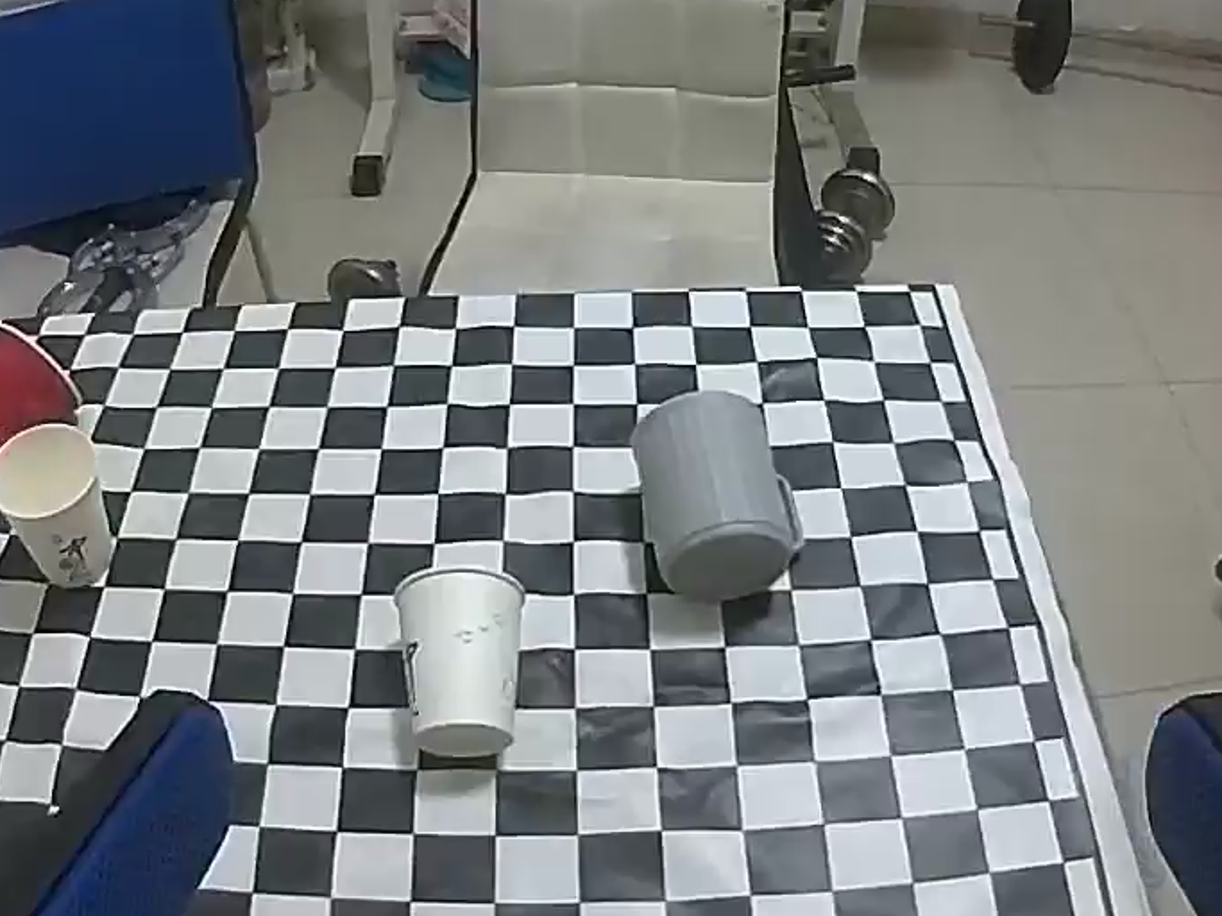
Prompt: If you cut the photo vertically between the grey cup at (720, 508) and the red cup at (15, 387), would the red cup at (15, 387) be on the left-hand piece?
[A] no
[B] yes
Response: [B]

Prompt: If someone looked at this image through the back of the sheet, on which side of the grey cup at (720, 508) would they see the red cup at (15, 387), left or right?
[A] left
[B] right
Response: [B]

